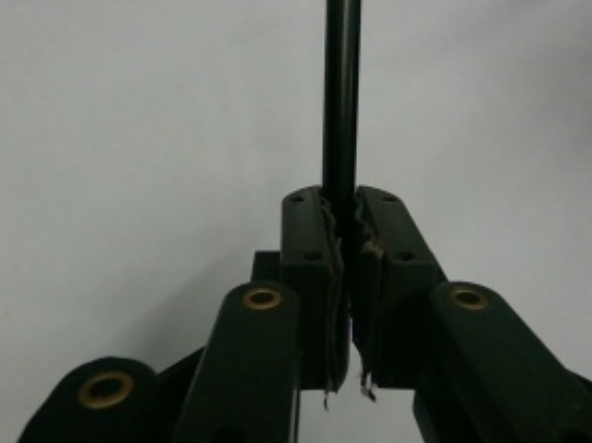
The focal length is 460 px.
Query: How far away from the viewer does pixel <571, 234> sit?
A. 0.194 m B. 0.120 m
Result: A.
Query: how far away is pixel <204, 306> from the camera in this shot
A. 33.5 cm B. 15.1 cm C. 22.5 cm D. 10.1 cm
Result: B.
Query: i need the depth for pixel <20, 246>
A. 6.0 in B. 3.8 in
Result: A.
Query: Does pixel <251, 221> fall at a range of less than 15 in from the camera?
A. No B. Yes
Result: B.
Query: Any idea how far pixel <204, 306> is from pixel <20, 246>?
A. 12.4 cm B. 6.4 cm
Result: B.
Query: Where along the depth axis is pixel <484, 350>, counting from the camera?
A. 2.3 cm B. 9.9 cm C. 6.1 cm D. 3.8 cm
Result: C.
